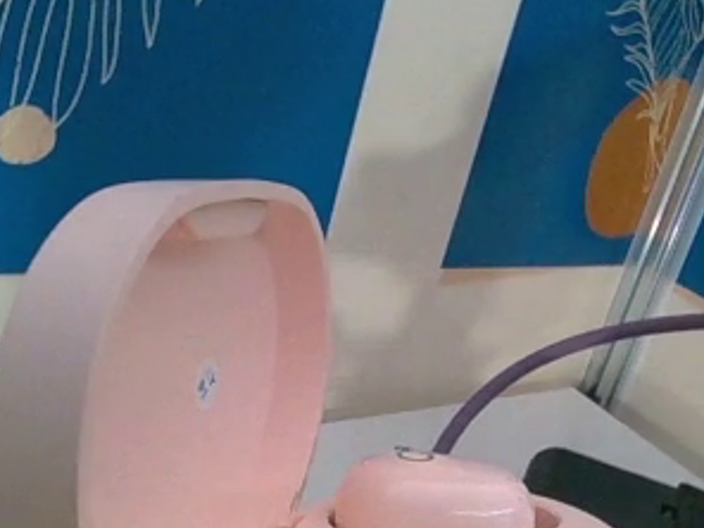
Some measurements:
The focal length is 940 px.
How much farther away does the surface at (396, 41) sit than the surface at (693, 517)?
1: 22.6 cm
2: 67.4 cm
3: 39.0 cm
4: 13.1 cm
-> 3
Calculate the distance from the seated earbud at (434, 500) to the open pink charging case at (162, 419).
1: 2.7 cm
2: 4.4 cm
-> 1
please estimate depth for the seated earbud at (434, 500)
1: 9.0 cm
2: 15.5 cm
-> 1
